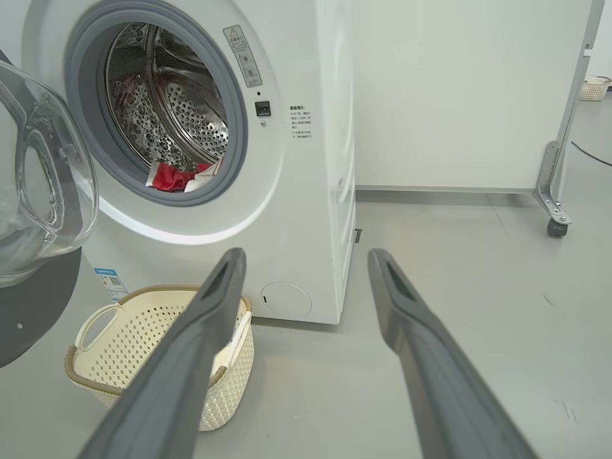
Operator: Quick one: the point at <457, 190> or the blue label sticker seen at <109, 280>, which is farther out from the camera? Format: JSON
Robot: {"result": "point at <457, 190>"}
Operator: What depth would a depth sensor at the camera report for the point at <329, 405> (inches)? Format: JSON
Robot: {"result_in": 21}
Operator: What's the depth of the point at <298, 332> in this frame (inches)? Format: JSON
Robot: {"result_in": 27}
